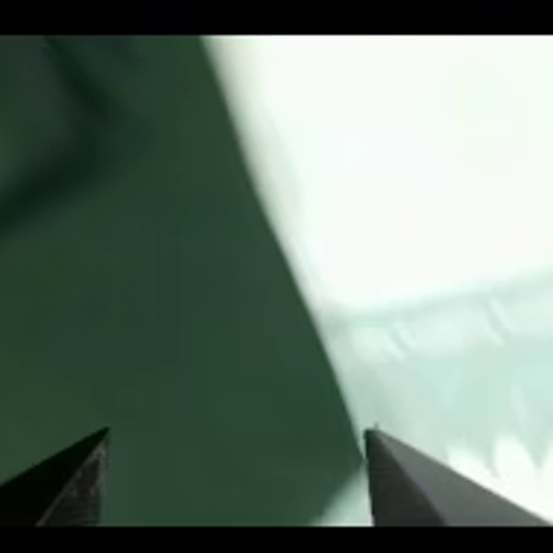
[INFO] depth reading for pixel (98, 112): 279 mm.
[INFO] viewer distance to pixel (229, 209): 281 mm.
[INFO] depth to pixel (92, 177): 289 mm.
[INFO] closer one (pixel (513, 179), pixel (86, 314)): Pixel (513, 179).
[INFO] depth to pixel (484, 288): 268 mm.
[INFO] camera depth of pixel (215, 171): 277 mm.
